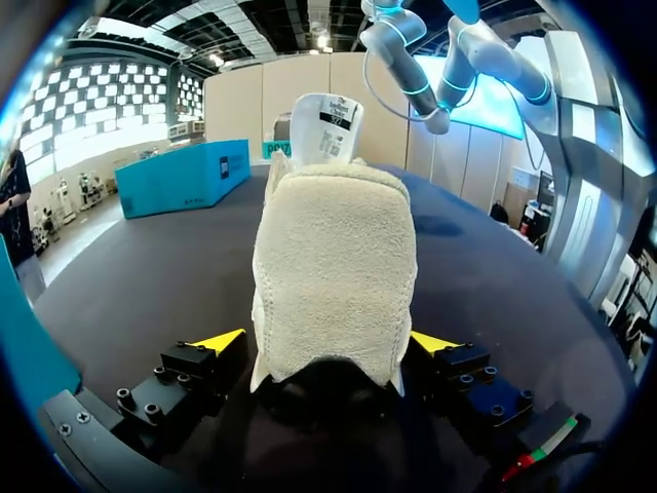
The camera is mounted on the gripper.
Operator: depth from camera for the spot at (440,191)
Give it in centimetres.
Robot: 58.4 centimetres
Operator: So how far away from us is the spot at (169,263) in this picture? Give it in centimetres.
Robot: 23.0 centimetres
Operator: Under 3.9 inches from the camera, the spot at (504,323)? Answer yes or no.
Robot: no
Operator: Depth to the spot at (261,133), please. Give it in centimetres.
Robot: 217.7 centimetres
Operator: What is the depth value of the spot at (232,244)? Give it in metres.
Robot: 0.274 metres
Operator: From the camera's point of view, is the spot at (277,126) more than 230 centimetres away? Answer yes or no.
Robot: no
